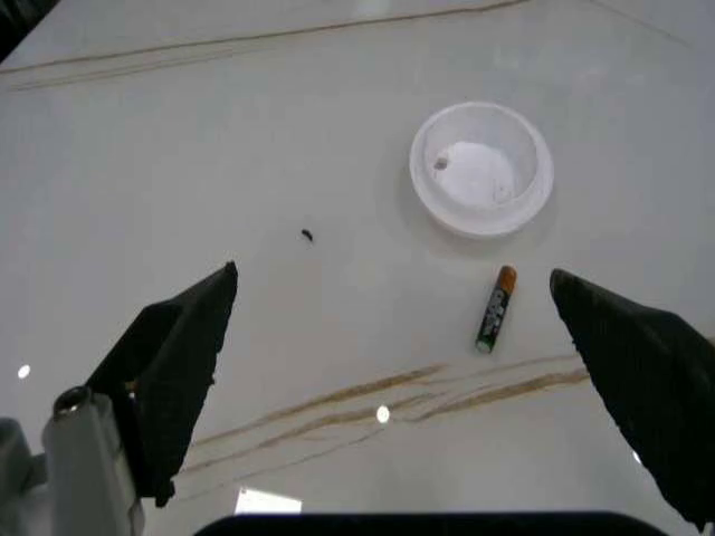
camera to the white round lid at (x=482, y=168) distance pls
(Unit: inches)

9.6 inches

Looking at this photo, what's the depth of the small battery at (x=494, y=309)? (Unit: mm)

195 millimeters

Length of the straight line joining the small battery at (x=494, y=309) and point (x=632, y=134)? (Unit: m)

0.148 meters

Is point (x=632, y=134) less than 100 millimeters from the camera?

no

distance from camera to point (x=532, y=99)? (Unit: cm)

26.9 centimeters

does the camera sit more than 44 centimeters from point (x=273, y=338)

no

